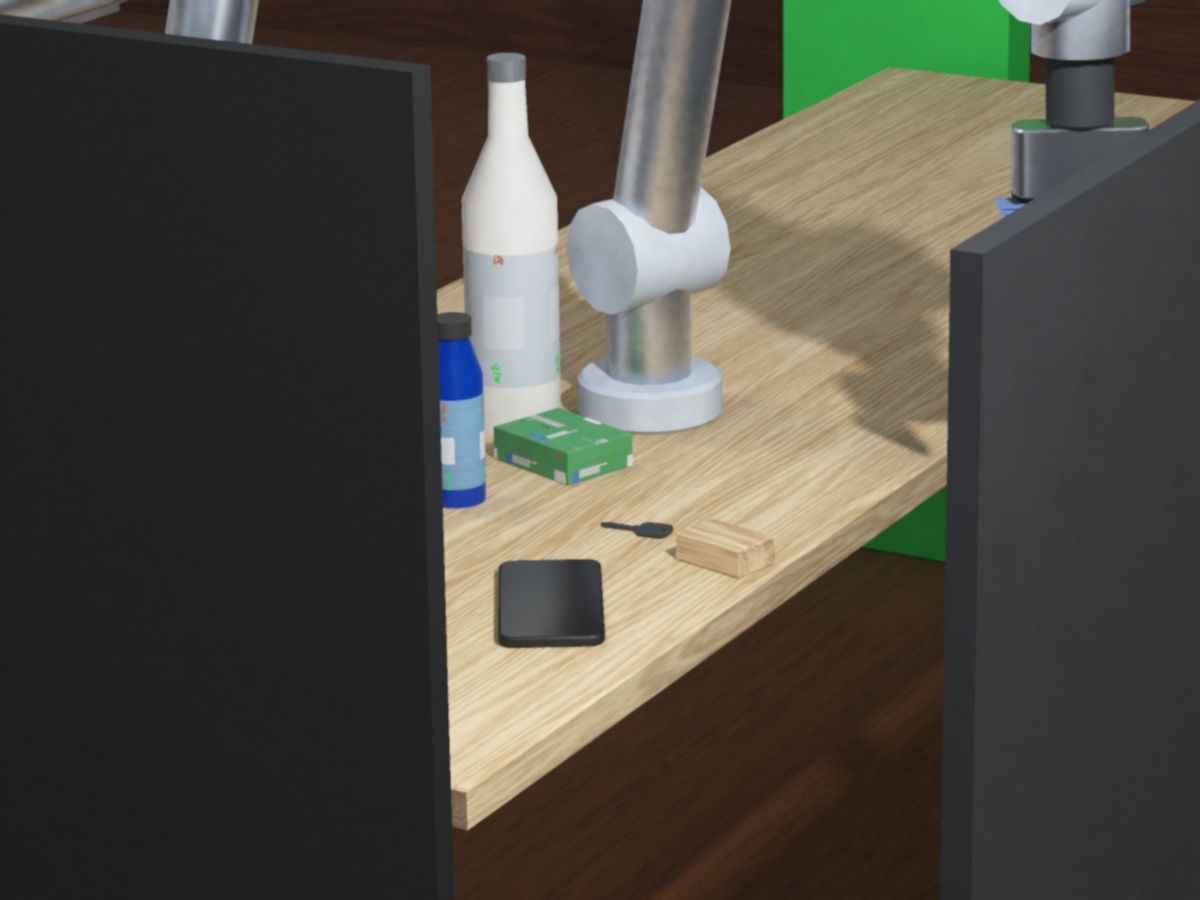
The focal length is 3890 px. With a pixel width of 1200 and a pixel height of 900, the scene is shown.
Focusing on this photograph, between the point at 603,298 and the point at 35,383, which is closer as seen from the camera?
the point at 35,383

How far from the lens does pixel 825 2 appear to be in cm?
438.8

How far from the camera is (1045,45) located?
8.769 ft

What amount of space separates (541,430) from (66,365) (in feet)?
2.17

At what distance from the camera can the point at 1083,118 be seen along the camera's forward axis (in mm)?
2686

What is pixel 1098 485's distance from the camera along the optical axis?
2.37 meters

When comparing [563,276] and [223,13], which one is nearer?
[223,13]

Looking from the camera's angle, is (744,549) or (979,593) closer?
(979,593)

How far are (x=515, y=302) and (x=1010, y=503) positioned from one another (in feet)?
2.95

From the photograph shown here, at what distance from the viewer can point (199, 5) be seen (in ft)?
9.71

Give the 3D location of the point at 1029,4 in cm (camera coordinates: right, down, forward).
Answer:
(29.3, -30.4, 265.6)

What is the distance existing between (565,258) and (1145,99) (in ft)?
2.76

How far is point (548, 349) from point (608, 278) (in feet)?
0.25

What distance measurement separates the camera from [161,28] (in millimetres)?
7243

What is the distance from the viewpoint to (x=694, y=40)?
3.00m

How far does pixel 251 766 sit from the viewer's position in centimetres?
247.2

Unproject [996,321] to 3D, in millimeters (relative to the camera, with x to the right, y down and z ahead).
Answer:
(223, -72, 2190)

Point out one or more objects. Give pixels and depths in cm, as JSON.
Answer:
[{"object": "key", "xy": [643, 529], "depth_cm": 289.9}, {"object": "box", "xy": [563, 446], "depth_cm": 300.6}]
